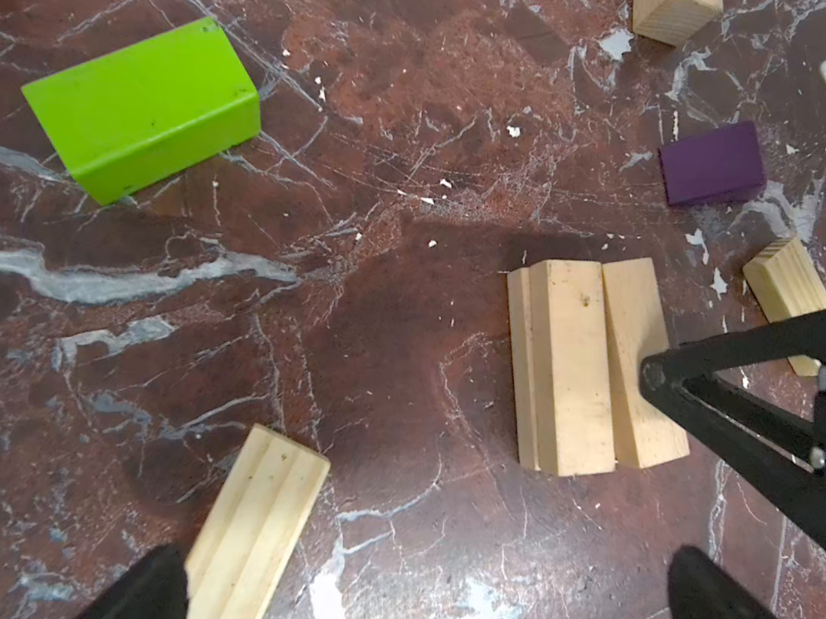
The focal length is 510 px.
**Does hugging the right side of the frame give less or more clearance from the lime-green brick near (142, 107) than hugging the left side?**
More

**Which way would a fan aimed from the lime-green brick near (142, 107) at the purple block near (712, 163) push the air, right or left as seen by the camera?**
Right

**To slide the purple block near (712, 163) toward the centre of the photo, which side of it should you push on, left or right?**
Right

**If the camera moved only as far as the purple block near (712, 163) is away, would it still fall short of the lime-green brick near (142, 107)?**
No

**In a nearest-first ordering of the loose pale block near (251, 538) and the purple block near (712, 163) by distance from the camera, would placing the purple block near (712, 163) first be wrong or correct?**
Wrong

